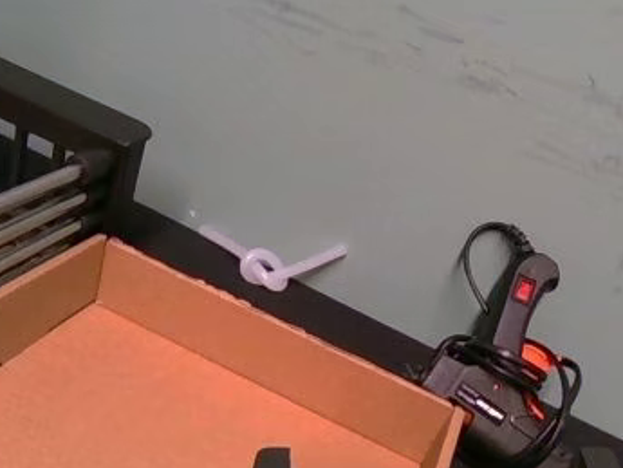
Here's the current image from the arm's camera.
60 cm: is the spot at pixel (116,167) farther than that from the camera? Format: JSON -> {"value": false}
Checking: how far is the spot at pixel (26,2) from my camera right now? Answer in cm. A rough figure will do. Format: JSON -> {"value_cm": 49}
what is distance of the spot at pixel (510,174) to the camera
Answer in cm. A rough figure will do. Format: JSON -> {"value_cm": 38}
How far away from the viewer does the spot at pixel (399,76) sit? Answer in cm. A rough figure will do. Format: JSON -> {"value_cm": 39}
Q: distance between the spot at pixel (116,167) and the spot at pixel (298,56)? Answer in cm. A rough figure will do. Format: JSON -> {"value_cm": 12}
